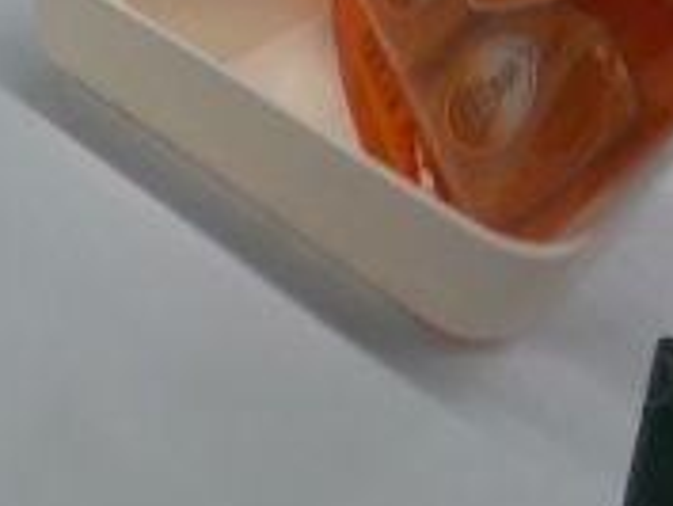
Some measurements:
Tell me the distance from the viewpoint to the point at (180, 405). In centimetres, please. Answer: ~23.4 centimetres.
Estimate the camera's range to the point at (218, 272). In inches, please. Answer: ~10.7 inches.
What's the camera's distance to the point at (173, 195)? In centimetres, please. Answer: ~29.3 centimetres.
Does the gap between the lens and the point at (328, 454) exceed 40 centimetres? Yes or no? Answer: No.
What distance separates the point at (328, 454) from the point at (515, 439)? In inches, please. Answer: ~2.1 inches.
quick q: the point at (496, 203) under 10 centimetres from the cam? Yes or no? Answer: No.
